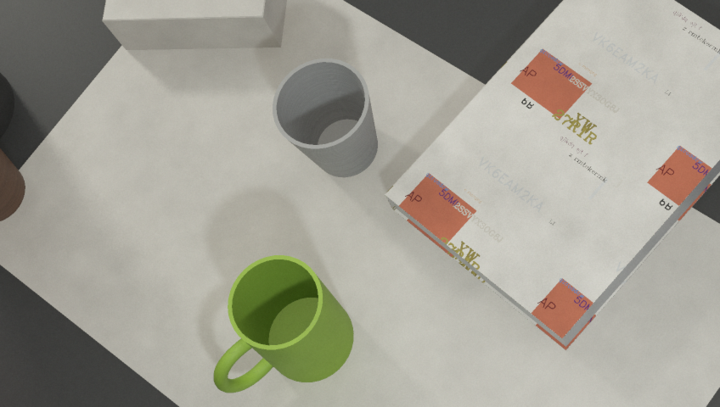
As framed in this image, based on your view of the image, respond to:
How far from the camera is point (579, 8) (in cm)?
100.7

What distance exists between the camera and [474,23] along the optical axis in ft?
3.48

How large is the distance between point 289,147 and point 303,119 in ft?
0.14

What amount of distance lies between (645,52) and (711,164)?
0.10 m

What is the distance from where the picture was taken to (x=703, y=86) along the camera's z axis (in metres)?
0.96

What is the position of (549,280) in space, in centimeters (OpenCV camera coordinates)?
(13.1, 5.3, 93.7)

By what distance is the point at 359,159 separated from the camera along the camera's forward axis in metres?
1.01

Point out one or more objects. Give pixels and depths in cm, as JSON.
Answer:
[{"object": "cup", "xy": [328, 115], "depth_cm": 103.9}]

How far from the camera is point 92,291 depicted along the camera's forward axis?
41.23 inches

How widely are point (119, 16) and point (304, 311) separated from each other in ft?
0.92

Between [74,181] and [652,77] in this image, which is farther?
[74,181]

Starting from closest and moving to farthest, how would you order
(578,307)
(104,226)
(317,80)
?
(578,307) < (317,80) < (104,226)

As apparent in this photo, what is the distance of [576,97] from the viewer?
3.220 ft

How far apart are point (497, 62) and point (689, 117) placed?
0.16 m

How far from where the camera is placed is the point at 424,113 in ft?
3.41

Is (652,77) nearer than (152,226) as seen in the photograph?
Yes

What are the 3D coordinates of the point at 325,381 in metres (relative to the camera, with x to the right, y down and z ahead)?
(-0.025, 0.129, 0.980)

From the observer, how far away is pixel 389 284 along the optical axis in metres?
1.00
